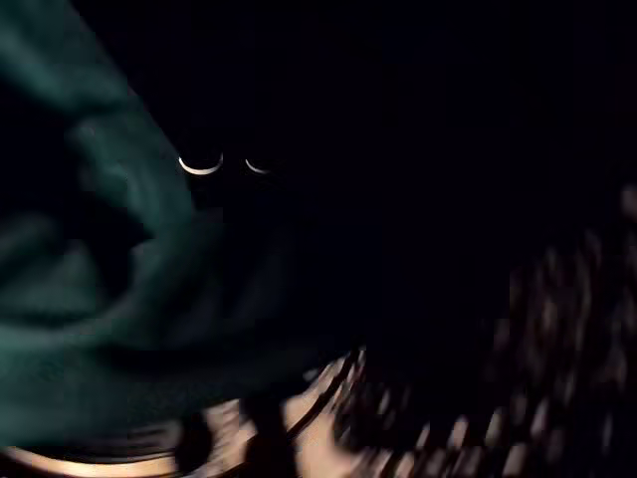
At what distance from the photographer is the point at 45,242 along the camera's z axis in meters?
0.081

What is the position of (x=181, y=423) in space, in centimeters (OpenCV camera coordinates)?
(-4.0, 4.9, 8.5)

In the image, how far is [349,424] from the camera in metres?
0.077

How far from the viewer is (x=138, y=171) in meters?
0.089

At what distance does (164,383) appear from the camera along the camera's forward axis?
79 mm

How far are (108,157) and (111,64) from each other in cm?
2.8

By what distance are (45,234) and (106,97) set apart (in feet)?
0.142

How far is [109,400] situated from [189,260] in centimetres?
4.0

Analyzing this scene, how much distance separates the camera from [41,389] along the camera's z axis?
0.253 feet

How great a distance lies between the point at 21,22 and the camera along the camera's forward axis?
0.267ft

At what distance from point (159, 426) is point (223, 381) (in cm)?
2.4

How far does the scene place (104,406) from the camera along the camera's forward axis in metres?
0.078

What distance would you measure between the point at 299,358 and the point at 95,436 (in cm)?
5.7

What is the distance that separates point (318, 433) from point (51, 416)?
68mm

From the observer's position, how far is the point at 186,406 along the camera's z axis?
78mm

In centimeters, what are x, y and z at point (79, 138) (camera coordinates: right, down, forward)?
(-7.3, -3.3, 8.9)

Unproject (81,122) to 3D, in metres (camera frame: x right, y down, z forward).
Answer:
(-0.073, -0.037, 0.089)

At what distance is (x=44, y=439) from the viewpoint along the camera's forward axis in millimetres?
75
